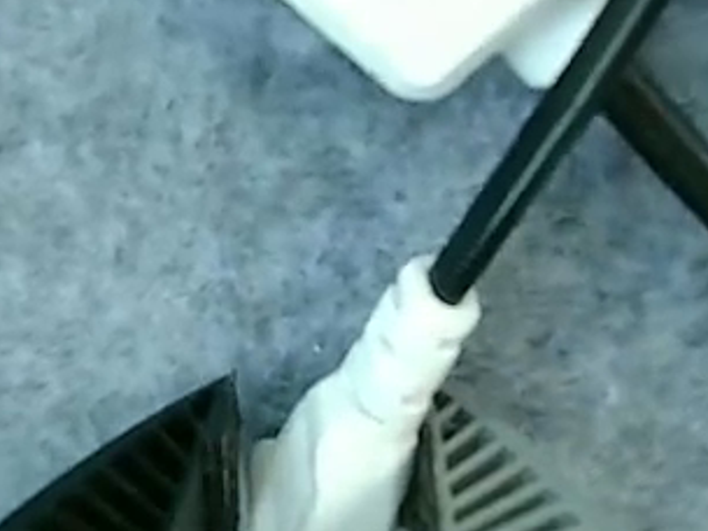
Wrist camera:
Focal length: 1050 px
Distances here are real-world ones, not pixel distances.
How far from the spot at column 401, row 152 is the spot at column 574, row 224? Approximately 0.021 metres.
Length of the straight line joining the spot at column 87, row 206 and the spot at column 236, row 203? Approximately 0.017 metres.
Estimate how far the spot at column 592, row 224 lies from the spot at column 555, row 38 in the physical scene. Approximately 0.024 metres.
